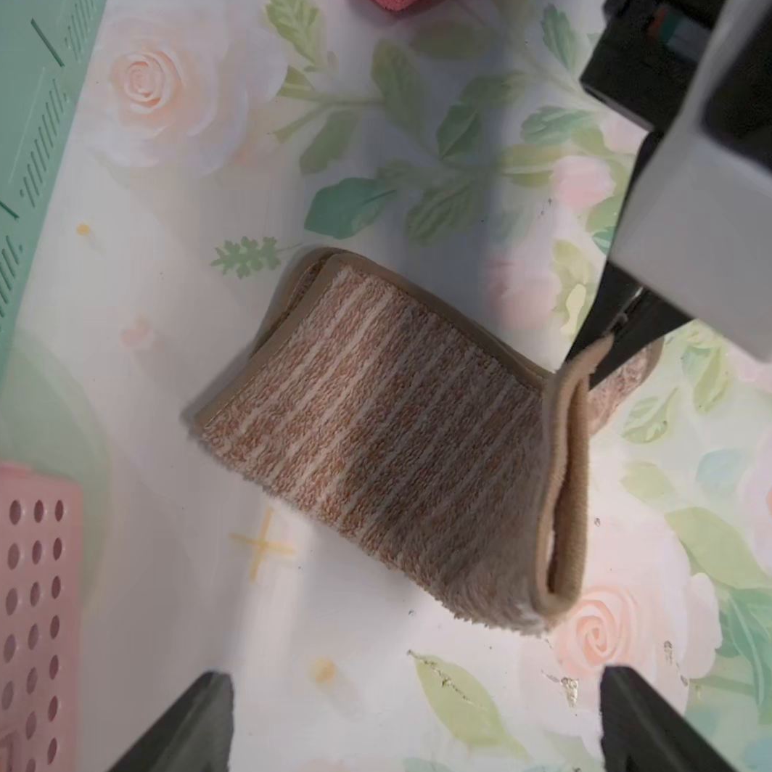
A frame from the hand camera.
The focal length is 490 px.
The side of the gripper that the brown striped dishcloth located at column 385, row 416 is on is the left.
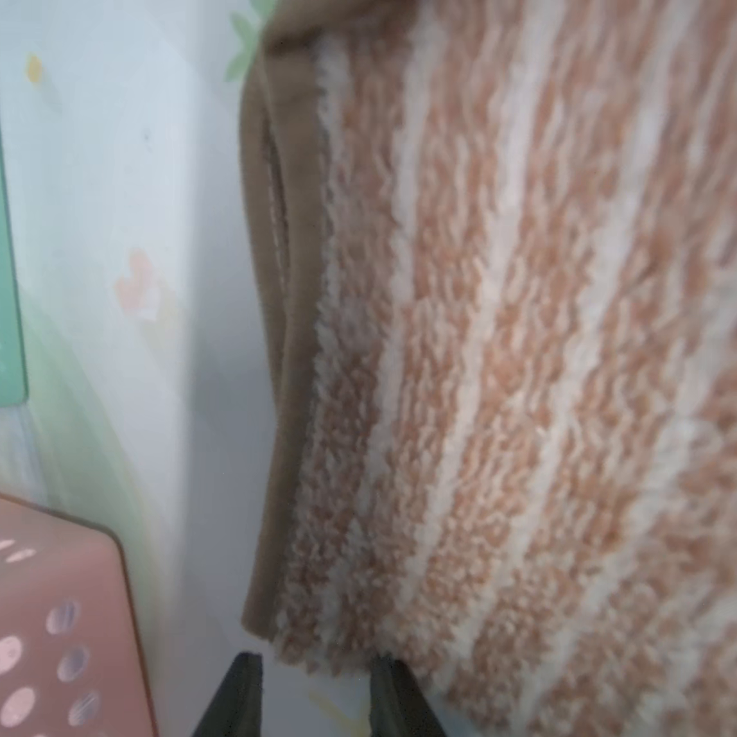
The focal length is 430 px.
The side of the gripper that the brown striped dishcloth is on is the right.
